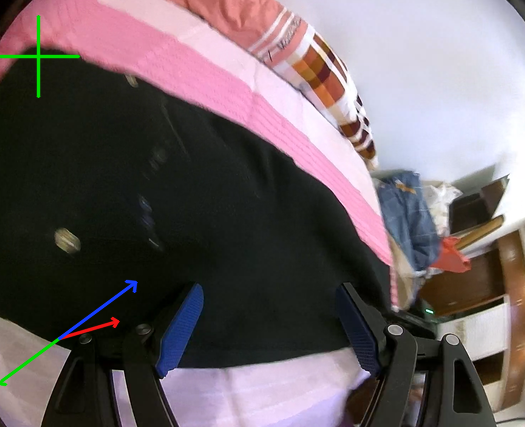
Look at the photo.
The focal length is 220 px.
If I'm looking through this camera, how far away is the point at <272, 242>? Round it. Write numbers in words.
Twenty centimetres.
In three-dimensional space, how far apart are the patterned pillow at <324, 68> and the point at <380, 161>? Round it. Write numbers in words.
Sixty-six centimetres.
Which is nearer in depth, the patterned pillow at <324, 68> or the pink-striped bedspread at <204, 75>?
The pink-striped bedspread.
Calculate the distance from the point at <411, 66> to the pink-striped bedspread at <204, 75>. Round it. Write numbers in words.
Sixty-nine centimetres.
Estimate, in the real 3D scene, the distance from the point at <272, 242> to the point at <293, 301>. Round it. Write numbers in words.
Six centimetres.
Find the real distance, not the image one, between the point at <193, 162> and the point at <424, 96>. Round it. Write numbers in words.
Eighty-eight centimetres.
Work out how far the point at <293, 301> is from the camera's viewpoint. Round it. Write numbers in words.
Twenty centimetres.
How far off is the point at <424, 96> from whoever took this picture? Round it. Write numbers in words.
Fifty-six centimetres.
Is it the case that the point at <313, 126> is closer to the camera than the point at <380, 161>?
Yes.
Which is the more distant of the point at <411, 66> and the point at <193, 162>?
The point at <411, 66>.
